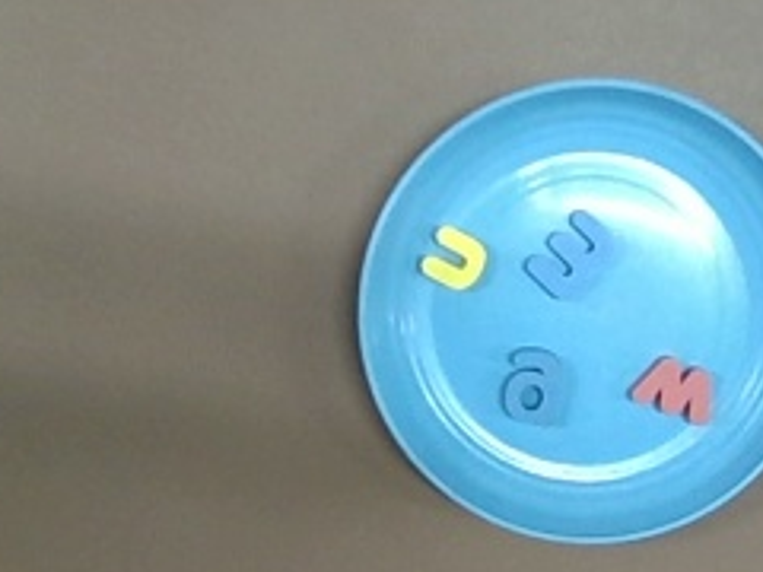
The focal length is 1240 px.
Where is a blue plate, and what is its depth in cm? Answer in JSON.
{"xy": [592, 306], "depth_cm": 53.5}
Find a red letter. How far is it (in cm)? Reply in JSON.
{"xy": [678, 392], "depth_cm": 53.9}
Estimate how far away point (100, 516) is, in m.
0.551
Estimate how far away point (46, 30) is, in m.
0.517
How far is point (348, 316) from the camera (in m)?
0.539
